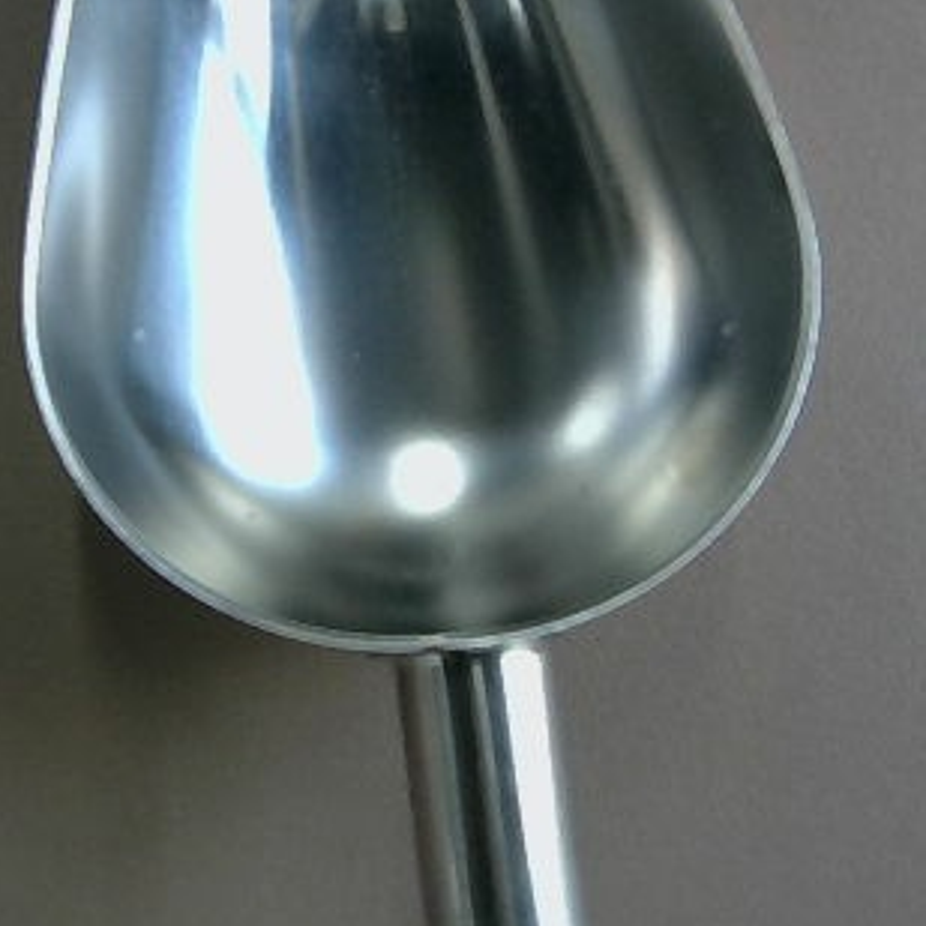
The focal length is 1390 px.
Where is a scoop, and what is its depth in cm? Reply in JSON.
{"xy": [424, 292], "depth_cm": 19.4}
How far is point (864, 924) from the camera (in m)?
0.203
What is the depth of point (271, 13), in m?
0.202
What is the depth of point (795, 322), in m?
0.181
